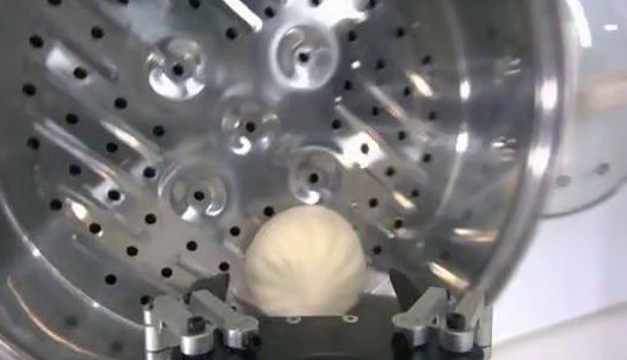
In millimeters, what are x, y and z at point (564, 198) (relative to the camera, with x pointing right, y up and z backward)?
(295, -22, -474)

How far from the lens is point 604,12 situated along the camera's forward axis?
446 mm

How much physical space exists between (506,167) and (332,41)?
0.403ft

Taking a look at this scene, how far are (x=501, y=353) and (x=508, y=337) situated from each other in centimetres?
2.6

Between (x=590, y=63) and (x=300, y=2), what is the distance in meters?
0.39

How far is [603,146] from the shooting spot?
47.4 cm

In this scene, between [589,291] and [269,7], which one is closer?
[269,7]

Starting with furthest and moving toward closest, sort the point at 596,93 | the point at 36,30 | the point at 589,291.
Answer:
the point at 589,291 > the point at 596,93 > the point at 36,30

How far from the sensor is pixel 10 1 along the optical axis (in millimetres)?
187

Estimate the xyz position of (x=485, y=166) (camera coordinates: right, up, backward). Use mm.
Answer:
(103, 8, -242)

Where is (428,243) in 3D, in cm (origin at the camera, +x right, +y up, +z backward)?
(7.6, -4.3, -26.5)

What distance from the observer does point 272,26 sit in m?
0.22

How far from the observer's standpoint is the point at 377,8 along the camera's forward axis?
0.777ft

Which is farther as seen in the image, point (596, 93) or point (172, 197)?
point (596, 93)

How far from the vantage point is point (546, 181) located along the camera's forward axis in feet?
0.69

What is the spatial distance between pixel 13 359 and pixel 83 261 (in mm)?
73

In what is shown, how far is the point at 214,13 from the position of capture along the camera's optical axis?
0.21 meters

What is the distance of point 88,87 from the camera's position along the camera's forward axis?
0.679 feet

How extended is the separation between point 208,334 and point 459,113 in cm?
20.1

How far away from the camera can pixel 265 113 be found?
0.763ft

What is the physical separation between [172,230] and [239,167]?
56 millimetres

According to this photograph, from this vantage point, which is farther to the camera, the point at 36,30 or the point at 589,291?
the point at 589,291

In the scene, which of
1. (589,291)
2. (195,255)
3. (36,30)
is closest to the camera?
(36,30)
